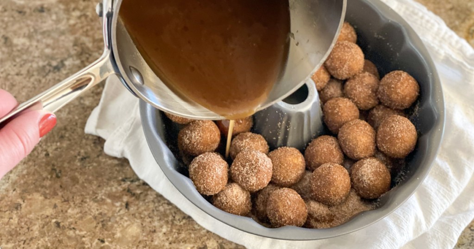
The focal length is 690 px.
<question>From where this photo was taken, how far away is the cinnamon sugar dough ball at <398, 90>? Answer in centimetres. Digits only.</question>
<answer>57.0</answer>
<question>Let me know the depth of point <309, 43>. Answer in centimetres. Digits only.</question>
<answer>50.2</answer>
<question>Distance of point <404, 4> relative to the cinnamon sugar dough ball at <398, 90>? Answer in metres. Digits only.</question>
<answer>0.132</answer>
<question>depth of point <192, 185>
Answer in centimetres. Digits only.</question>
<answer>51.3</answer>
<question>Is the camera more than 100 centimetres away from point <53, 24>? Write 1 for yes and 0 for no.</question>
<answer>0</answer>
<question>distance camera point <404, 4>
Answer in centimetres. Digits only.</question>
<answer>66.5</answer>
